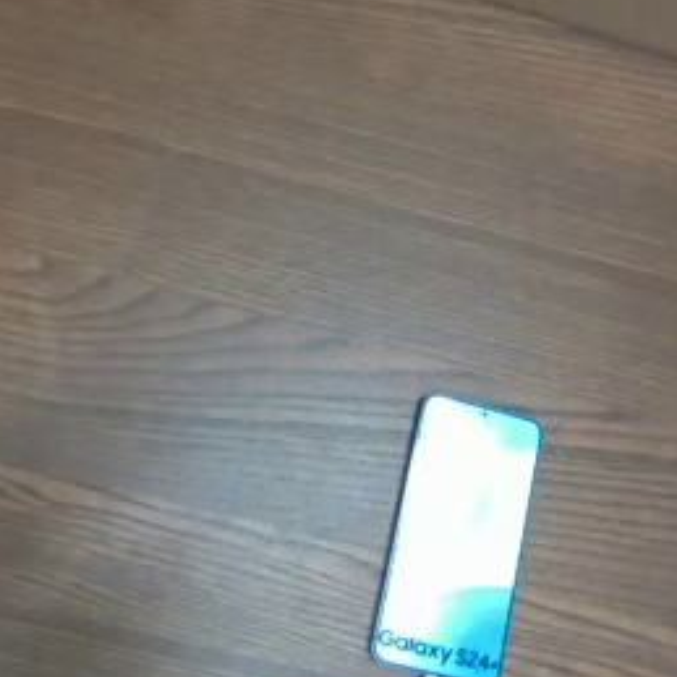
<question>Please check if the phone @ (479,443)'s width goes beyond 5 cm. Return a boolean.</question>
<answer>True</answer>
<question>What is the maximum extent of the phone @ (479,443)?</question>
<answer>It's about 15.6 cm long.</answer>
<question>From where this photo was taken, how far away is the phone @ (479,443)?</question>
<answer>Depth: 50.1 cm.</answer>
